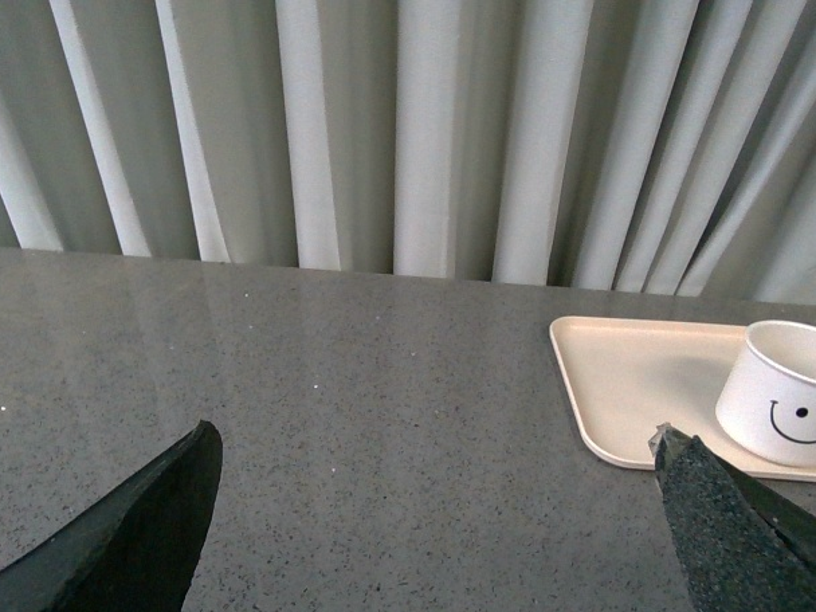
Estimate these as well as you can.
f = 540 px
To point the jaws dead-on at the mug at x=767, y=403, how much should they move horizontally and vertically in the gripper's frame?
Right: 28.1cm and down: 18.0cm

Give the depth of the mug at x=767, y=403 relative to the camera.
40.2cm

